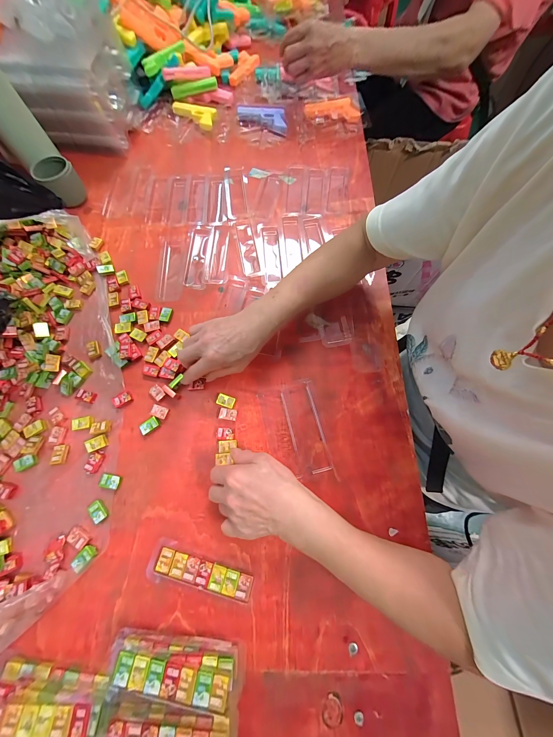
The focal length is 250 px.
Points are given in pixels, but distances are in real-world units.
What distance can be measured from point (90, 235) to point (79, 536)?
20.05 inches

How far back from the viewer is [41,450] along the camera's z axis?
0.36 meters

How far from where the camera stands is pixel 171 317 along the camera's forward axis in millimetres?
418

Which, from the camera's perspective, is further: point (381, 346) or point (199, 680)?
point (381, 346)

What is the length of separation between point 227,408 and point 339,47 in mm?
722

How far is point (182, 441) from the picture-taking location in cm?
35.9

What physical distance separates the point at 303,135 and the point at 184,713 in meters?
0.93

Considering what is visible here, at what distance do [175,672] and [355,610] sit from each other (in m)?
0.21

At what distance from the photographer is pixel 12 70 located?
446mm

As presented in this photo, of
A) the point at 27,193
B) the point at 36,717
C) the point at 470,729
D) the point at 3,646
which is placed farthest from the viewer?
the point at 470,729

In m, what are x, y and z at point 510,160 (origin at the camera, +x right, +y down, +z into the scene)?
(0.181, -0.161, 0.190)

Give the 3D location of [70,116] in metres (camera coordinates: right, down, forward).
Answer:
(-0.402, -0.494, 0.481)

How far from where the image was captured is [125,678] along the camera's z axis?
0.825 feet

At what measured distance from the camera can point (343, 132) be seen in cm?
54.4

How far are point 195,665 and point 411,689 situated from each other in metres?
0.24

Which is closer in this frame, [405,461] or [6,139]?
[405,461]

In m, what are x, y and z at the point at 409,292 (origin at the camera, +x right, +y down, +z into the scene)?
(0.435, -0.248, 0.807)

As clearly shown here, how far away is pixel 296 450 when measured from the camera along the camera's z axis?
35.1 cm

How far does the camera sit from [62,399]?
1.235 ft

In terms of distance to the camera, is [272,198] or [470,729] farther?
[470,729]

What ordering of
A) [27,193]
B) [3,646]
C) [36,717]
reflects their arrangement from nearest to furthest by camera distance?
1. [36,717]
2. [3,646]
3. [27,193]

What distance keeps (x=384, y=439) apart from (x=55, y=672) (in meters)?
0.48

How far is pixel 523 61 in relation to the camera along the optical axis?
0.68m
